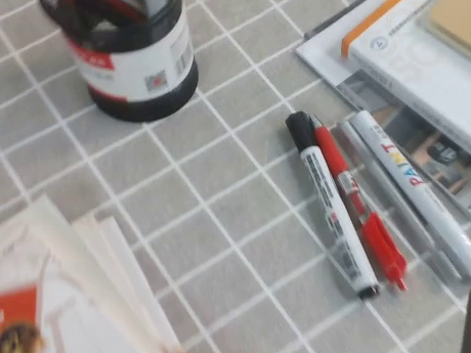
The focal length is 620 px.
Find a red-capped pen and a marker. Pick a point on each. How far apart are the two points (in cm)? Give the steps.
Red-capped pen: pixel (379, 240), depth ≈ 40.5 cm
Marker: pixel (353, 259), depth ≈ 39.7 cm
Gap in the image plane ≈ 2.1 cm
Depth gap = 40.5 - 39.7 = 0.8 cm
Straight-line distance = sqrt(gap in the image plane^2 + depth gap^2) = sqrt(2.1^2 + 0.8^2) = 2.2 cm
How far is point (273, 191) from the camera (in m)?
0.434
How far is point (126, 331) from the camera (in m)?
0.357
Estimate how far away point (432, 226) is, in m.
0.413
